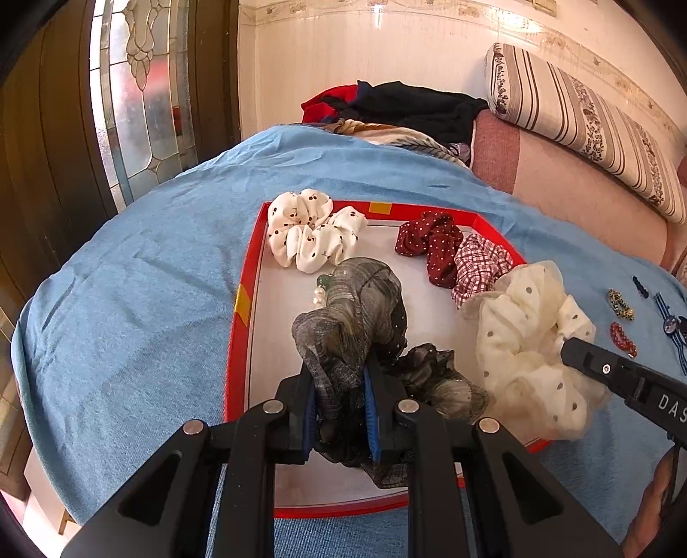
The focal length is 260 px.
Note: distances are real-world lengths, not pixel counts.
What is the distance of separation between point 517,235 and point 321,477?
0.389 metres

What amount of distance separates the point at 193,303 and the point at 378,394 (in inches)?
6.74

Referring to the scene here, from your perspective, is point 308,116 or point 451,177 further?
point 308,116

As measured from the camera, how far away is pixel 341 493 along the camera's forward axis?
0.106m

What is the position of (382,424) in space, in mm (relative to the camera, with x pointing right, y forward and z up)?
(12, 72, -42)

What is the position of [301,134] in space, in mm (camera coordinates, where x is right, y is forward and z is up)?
(-89, 506, 337)

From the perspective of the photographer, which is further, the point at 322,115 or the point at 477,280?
the point at 322,115

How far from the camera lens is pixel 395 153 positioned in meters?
0.482

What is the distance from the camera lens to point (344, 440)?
0.302ft

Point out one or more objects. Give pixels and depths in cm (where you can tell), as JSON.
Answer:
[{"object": "blue cover", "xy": [129, 279], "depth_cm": 20.2}, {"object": "red-rimmed tray", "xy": [241, 301], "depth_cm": 16.2}, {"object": "leopard-pattern bracelet", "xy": [621, 305]}, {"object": "blue watch", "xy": [670, 322]}, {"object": "striped bolster", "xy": [580, 112]}, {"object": "red bead bracelet", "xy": [623, 339]}]

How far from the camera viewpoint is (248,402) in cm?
13.7

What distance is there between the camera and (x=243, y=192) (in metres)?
0.354

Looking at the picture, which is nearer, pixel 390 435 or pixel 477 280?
pixel 390 435

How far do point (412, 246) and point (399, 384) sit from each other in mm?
174

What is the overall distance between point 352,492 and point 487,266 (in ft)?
0.581

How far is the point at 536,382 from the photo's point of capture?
10.7 cm

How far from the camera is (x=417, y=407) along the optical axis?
7.6 cm

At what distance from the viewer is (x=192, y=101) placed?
0.625 m
